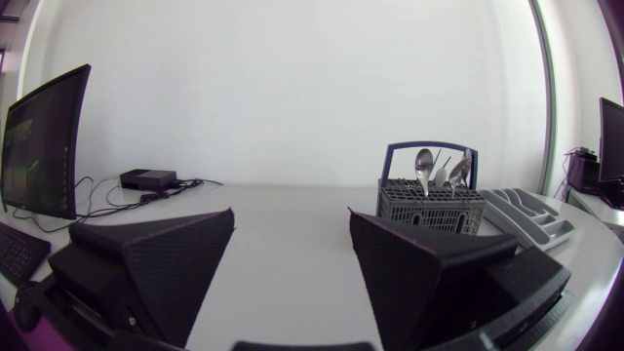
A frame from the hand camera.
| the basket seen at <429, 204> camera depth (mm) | 335 |
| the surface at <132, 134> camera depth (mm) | 805 |
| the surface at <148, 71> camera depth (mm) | 752 |
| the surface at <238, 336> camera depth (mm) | 198 |
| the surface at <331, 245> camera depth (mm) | 427 |
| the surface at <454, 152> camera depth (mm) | 777 |
